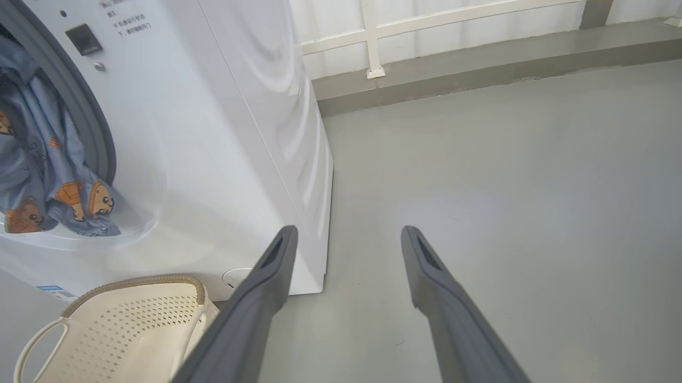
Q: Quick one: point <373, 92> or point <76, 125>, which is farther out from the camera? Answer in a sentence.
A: Comparing point <373, 92> and point <76, 125>, the more distant object is point <373, 92>.
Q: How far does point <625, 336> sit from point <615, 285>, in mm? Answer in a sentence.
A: Point <615, 285> and point <625, 336> sit about 77 mm from each other.
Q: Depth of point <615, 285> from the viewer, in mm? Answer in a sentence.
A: Point <615, 285> has a depth from the camera of 374 mm.
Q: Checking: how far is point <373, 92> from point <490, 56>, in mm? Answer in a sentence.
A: Going straight from point <373, 92> to point <490, 56> covers 431 mm.
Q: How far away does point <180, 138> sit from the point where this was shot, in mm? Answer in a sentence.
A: Point <180, 138> has a depth from the camera of 246 mm.
